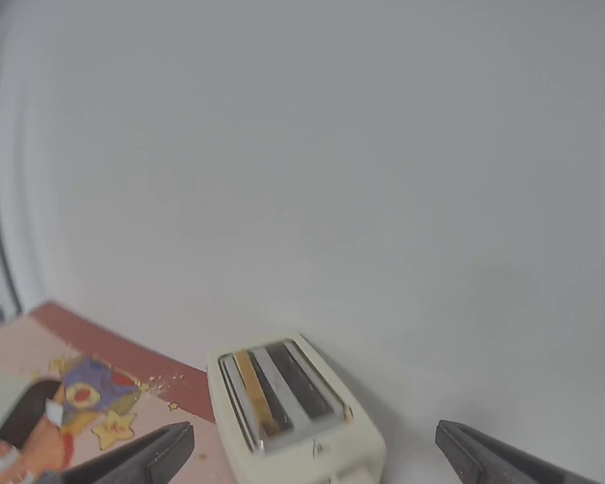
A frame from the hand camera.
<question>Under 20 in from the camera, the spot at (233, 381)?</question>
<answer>Yes</answer>
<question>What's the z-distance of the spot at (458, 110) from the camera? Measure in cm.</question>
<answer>20.5 cm</answer>
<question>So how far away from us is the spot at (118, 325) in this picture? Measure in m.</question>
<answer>0.573 m</answer>
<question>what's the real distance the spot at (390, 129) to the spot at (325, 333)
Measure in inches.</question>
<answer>9.4 in</answer>
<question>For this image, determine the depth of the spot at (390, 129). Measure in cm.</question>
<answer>23.6 cm</answer>
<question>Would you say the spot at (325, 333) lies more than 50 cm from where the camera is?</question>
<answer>No</answer>
